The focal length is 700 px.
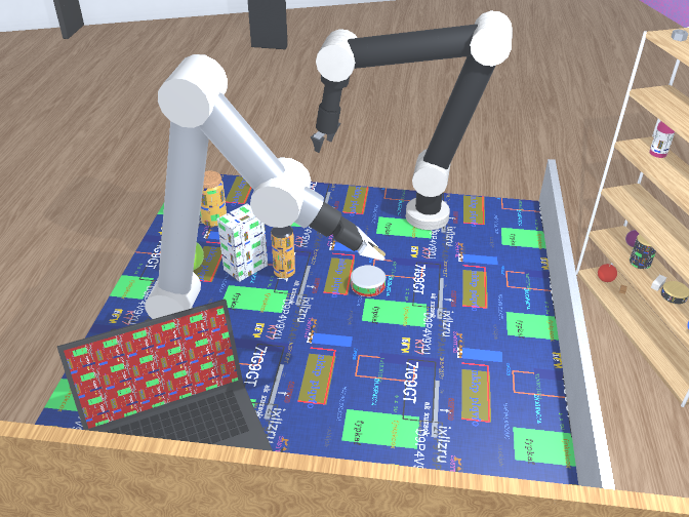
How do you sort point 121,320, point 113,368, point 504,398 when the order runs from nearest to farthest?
point 113,368, point 504,398, point 121,320

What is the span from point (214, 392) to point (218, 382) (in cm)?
2.3

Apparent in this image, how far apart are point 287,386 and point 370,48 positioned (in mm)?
790

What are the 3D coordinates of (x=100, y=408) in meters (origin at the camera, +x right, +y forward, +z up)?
(-0.467, 1.368, -0.288)

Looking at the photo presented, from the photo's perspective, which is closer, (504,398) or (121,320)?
(504,398)

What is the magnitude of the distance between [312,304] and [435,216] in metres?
0.444

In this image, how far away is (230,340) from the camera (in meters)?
1.428

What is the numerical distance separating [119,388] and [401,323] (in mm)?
628

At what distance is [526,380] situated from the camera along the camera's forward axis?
58.88 inches

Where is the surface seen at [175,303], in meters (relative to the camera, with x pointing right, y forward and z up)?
(-0.347, 1.464, -0.092)

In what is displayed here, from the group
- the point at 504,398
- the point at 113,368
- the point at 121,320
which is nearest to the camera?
the point at 113,368

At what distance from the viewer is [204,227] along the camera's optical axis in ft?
6.250

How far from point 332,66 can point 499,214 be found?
0.643m

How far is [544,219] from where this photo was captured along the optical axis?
1.902m

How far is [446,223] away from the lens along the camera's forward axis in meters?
1.916

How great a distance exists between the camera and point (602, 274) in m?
2.638

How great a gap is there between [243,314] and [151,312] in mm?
230

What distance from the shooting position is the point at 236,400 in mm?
1435

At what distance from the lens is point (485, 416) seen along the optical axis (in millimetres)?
1420

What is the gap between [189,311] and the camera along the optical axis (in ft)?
4.504

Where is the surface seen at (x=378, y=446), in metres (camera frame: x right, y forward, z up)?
(0.067, 1.365, -0.365)

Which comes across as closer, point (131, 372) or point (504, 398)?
point (131, 372)
